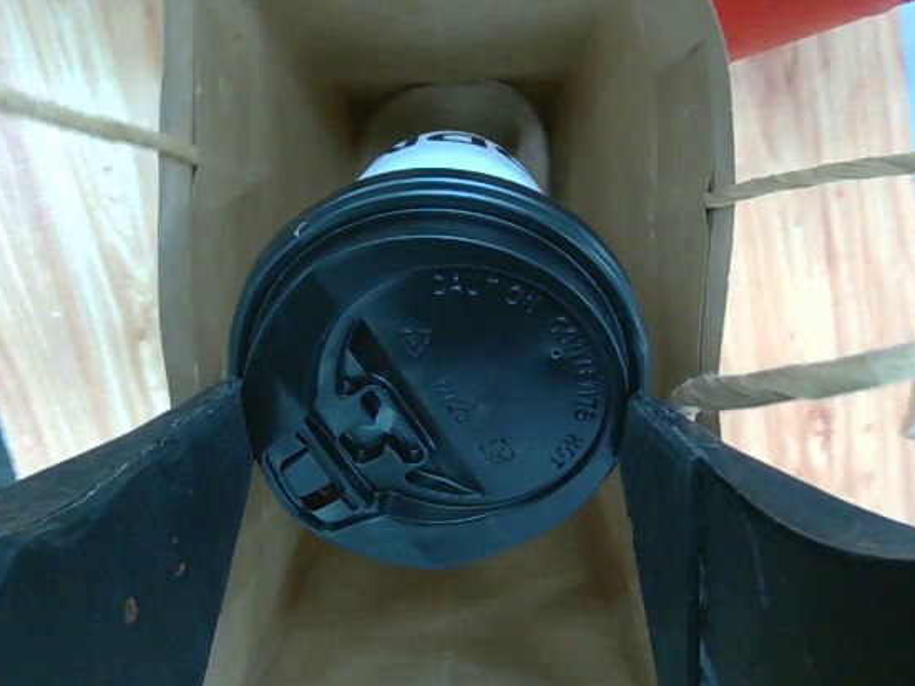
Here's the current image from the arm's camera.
- I'm curious how wide the black plastic lid at pixel 439,338 is.
A. 79 millimetres
B. 268 millimetres
C. 145 millimetres
D. 496 millimetres
- A. 79 millimetres
- How far away does the paper bag at pixel 332,10 sit from the point where this was shot?
A. 228 millimetres
B. 47 millimetres
C. 135 millimetres
D. 80 millimetres
- A. 228 millimetres
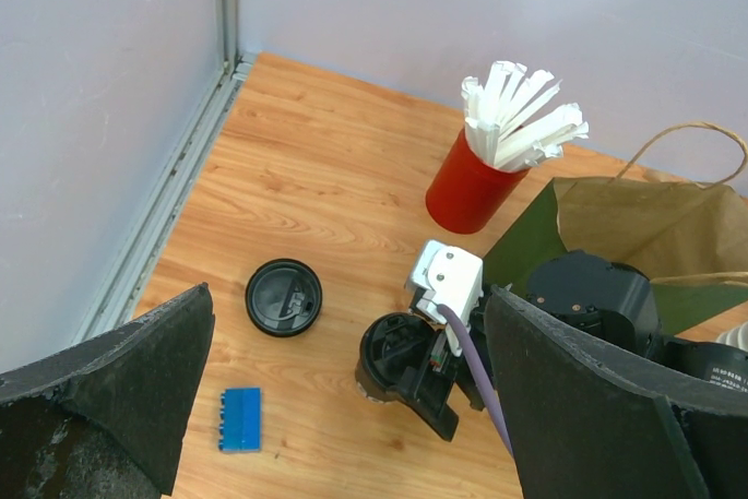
- How far away does the black plastic lid at pixel 282,290 sit from the point where this was shot?
A. 579 millimetres
B. 1067 millimetres
- A. 579 millimetres
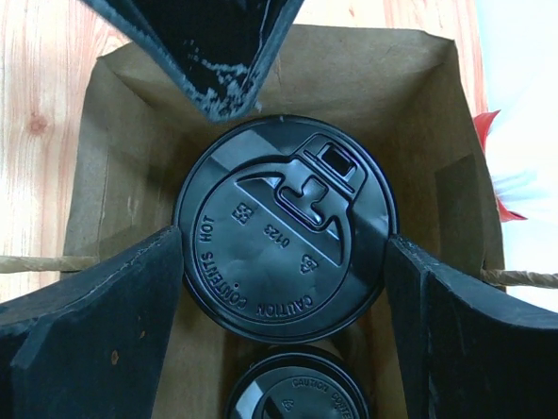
- How far away does the black plastic lid at pixel 287,218 sit from the point where this was shot?
A. 292 millimetres
B. 149 millimetres
- B. 149 millimetres
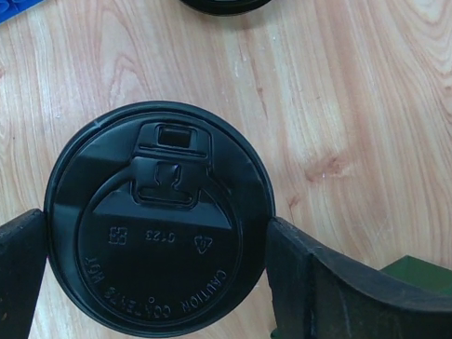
- How far away does the black plastic lid at pixel 160,200 sit from the point where this was shot?
A. 208 millimetres
B. 134 millimetres
- B. 134 millimetres
